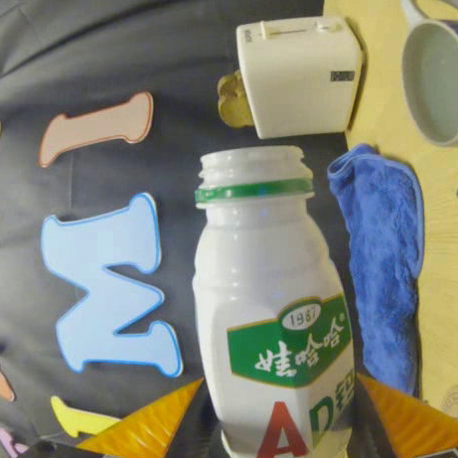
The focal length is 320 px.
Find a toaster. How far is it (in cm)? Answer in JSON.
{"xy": [297, 76], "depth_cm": 34.0}
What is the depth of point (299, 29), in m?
0.301
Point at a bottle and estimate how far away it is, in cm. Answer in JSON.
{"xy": [272, 319], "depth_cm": 8.6}
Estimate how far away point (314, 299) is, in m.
0.092
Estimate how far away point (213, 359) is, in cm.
9.2
